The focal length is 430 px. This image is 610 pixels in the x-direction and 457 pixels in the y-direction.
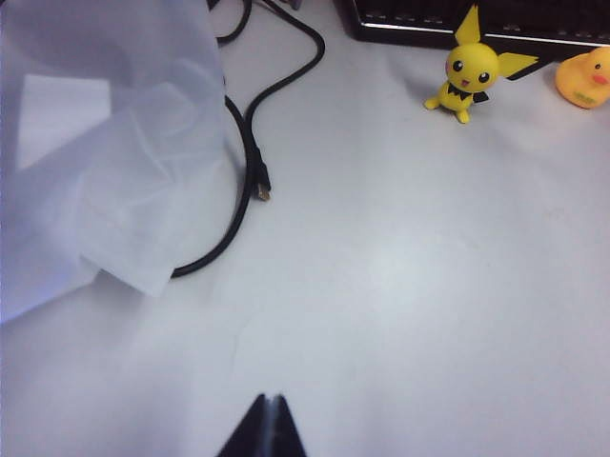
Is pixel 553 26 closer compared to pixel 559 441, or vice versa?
pixel 559 441

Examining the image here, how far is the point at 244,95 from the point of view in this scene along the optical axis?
278 mm

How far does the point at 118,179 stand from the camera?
22.0 cm

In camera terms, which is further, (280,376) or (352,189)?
(352,189)

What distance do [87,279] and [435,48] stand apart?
0.311 meters

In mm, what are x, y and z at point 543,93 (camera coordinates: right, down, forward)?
(185, -109, 350)

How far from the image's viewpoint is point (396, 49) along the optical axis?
0.346m

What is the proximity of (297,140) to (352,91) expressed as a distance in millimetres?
68

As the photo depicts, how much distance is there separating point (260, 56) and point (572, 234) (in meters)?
0.234

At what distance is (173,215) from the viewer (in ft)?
0.703

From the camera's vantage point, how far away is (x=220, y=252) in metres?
0.206

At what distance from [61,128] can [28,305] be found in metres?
0.106

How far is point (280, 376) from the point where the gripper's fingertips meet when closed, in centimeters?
8.8

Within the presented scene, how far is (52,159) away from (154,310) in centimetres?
9.9

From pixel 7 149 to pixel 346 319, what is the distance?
19.3 cm

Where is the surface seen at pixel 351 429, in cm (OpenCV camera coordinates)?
(1.5, 7.9, 17.2)

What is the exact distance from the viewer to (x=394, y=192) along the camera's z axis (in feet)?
0.824

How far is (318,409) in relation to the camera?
0.174 meters

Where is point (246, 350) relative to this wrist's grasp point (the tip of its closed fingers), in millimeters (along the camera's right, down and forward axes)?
(-19, 14, 89)

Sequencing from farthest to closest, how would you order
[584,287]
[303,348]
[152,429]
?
[584,287] > [303,348] > [152,429]

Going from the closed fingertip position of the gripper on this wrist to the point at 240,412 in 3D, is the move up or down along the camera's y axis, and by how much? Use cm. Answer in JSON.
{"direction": "down", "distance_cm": 3.4}

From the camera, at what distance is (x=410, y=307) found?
0.208 m

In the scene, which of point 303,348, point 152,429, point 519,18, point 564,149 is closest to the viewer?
point 152,429

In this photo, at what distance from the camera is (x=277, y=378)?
17.9cm

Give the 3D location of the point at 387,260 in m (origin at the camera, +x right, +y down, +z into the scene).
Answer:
(0.038, 0.016, 0.222)

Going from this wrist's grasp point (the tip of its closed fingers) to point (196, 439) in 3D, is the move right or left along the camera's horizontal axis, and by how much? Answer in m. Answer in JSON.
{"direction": "left", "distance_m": 0.034}

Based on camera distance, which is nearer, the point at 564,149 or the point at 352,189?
the point at 352,189
